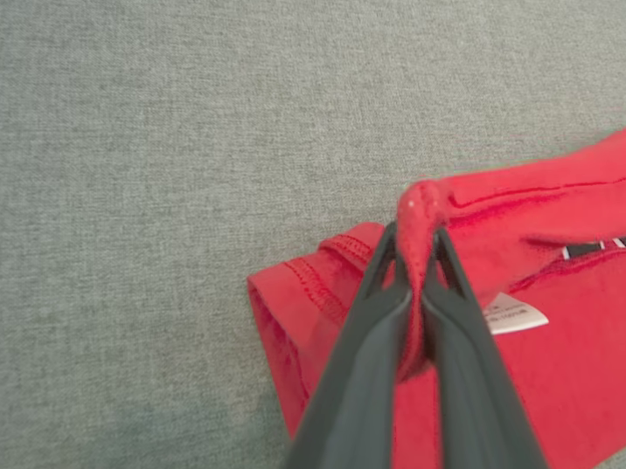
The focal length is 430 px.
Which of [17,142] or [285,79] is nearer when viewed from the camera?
[17,142]

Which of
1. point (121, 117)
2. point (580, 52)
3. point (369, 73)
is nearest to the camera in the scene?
point (121, 117)

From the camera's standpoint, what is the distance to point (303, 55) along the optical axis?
196 mm

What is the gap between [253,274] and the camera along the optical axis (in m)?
0.16

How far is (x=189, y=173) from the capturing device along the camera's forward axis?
0.17 m

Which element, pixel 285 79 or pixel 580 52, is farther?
pixel 580 52

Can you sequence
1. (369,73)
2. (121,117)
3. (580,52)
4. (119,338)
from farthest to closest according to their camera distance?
(580,52) → (369,73) → (121,117) → (119,338)

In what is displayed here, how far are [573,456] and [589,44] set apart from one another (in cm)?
24.5

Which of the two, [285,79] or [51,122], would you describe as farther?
[285,79]

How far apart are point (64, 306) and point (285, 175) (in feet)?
0.28

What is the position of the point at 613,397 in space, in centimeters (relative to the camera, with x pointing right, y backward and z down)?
(14.0, -17.9, 7.8)

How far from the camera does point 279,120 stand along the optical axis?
184 mm

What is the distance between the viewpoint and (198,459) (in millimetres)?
148

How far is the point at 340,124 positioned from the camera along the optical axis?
0.19m

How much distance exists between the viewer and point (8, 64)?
172mm

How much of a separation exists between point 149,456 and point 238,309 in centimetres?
5.1

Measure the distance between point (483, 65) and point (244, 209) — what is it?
15.1 cm

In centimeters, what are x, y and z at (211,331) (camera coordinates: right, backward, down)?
(-3.4, -15.8, 3.3)

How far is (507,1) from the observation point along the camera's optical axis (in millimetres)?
239

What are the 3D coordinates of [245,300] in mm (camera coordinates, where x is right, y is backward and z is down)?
(-23, -162, 24)

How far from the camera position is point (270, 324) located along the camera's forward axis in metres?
0.16

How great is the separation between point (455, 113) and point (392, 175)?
0.05 metres

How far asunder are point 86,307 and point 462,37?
0.21 m
